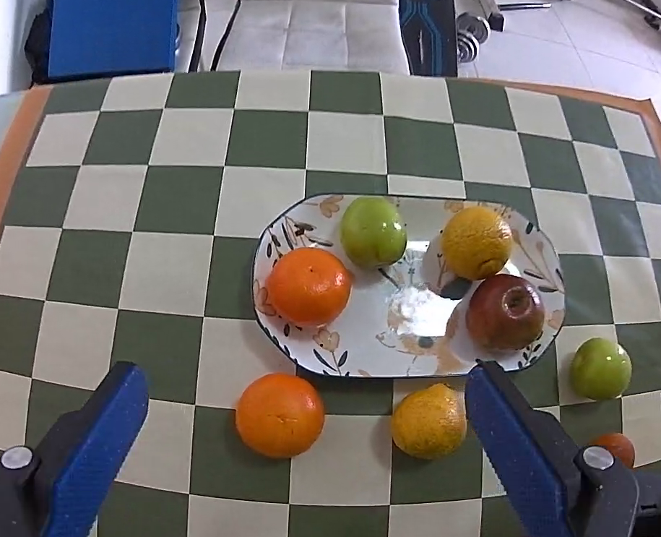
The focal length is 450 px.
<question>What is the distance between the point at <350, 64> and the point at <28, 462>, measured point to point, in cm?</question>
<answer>I get 92.1 centimeters.</answer>
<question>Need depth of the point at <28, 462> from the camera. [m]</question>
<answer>Roughly 0.066 meters.</answer>
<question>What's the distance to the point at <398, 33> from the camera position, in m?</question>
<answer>0.906 meters from the camera.</answer>
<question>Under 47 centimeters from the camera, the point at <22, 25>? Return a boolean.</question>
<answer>False</answer>
